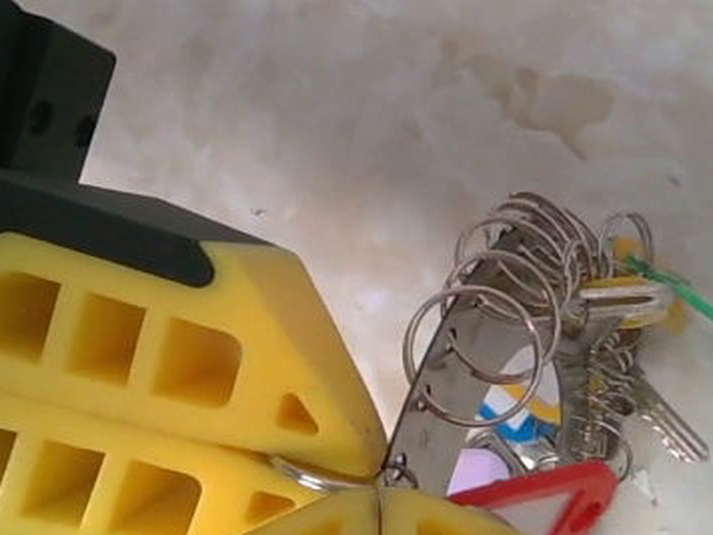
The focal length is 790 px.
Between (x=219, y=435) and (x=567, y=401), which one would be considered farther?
(x=567, y=401)

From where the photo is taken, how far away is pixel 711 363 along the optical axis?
0.230 meters

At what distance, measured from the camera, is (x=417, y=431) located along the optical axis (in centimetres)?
12.3

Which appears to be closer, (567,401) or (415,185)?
(567,401)

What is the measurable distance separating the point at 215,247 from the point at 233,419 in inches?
0.89

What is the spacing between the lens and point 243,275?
0.101 meters

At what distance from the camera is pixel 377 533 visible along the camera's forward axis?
7.9cm

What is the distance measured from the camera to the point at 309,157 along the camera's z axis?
321mm

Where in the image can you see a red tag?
(545, 505)

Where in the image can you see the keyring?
(531, 269)

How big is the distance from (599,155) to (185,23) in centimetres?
21.8

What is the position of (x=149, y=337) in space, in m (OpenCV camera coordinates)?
(-0.026, 0.009, 0.101)

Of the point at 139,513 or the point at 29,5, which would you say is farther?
the point at 29,5

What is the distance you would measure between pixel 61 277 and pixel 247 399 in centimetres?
2.8

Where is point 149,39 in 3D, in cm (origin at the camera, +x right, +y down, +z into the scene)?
(-10.3, -11.3, 38.9)

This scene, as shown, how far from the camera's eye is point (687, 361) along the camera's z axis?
0.233m

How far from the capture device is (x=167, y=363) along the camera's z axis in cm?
10.3

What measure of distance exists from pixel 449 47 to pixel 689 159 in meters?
0.103

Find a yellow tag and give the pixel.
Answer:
[649, 315]

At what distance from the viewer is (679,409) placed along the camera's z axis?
0.757 feet
